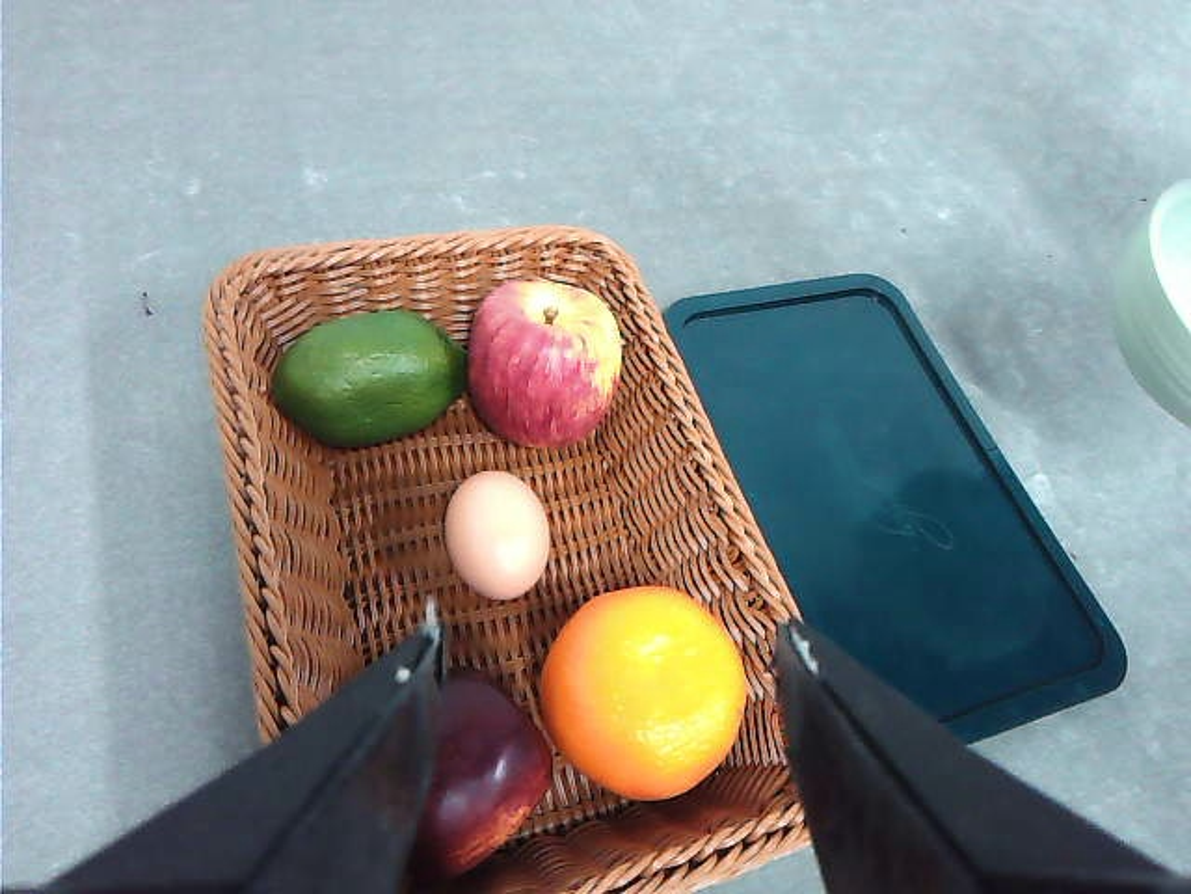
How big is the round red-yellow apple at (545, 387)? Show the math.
Real size ≈ 7.5 cm
Edge pixels: (545, 282), (545, 446)
Size in the image = 446 − 282 = 164 px
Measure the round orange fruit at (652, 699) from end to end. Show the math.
Real size ≈ 7.4 cm
Edge pixels: (571, 618), (717, 764)
Size in the image = √((717 − 571)² + (764 − 618)²) = 206 px
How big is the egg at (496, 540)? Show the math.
Real size ≈ 5.4 cm
Edge pixels: (496, 472), (496, 598)
Size in the image = 598 − 472 = 126 px
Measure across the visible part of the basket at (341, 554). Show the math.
Real size ≈ 19.7 cm
Edge pixels: (245, 601), (758, 532)
Size in the image = √((758 − 245)² + (601 − 532)²) = 518 px
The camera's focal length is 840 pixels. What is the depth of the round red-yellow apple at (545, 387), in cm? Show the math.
Distance from the camera = focal length × real size ÷ size in the image = 840 × 7.5 ÷ 164 = 38.4 cm
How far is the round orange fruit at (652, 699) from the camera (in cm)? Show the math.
Distance from the camera = focal length × real size ÷ size in the image = 840 × 7.4 ÷ 206 = 30.2 cm
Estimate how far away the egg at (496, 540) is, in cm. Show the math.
Distance from the camera = focal length × real size ÷ size in the image = 840 × 5.4 ÷ 126 = 36.0 cm
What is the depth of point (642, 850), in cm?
28.6
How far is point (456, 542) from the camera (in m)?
0.347
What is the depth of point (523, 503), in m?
0.354
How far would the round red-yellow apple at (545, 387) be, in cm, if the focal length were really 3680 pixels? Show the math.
Distance from the camera = focal length × real size ÷ size in the image = 3680 × 7.5 ÷ 164 = 168.3 cm
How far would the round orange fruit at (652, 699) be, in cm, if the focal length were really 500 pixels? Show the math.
Distance from the camera = focal length × real size ÷ size in the image = 500 × 7.4 ÷ 206 = 18.0 cm
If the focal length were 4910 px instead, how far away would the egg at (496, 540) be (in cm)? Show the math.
Distance from the camera = focal length × real size ÷ size in the image = 4910 × 5.4 ÷ 126 = 210.4 cm
